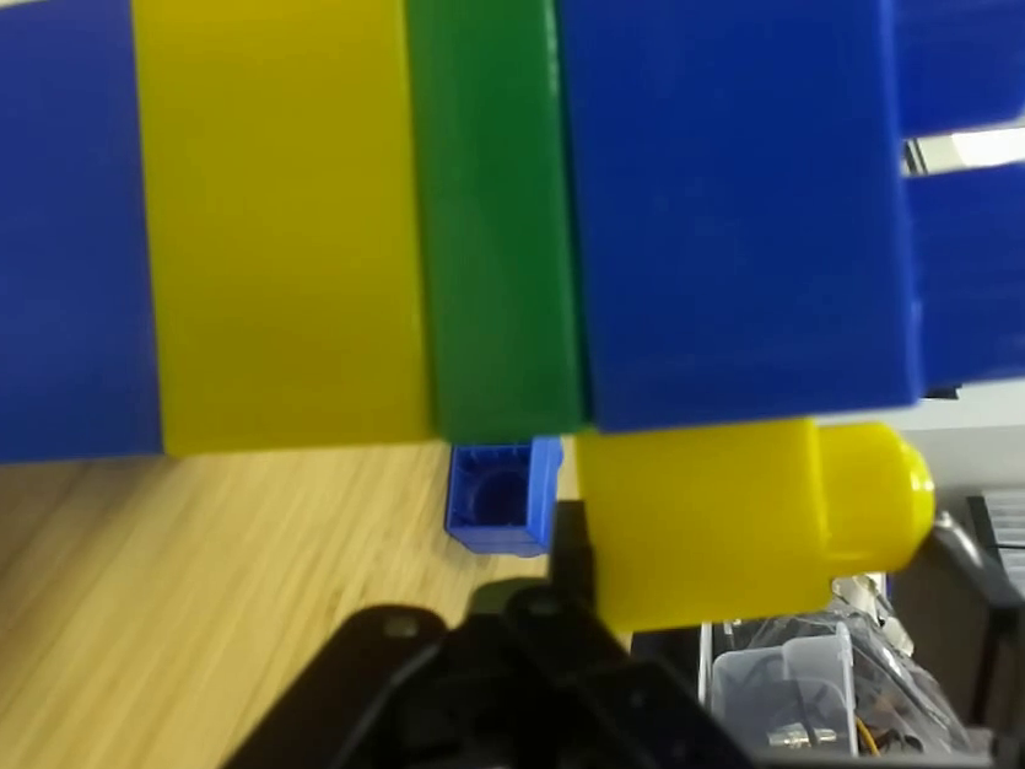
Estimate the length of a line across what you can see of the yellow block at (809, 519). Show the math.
Physical size ≈ 5.6 cm
Opposite edges: (592, 535), (933, 510)
Apparent size = √((933 − 592)² + (535 − 510)²) = 342 px
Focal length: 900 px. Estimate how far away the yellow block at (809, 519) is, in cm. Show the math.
Depth = focal length × physical size ÷ apparent size = 900 × 5.6 ÷ 342 = 14.7 cm
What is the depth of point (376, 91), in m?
0.114
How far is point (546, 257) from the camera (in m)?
0.112
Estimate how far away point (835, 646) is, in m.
0.926
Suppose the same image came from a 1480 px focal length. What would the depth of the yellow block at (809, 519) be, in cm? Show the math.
Depth = focal length × physical size ÷ apparent size = 1480 × 5.6 ÷ 342 = 24.2 cm
